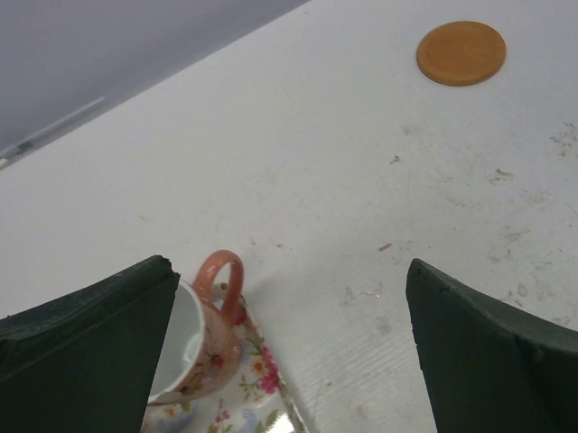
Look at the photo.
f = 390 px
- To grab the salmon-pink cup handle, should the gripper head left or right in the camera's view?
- left
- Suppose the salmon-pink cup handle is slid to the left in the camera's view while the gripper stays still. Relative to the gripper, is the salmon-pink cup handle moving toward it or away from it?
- away from it
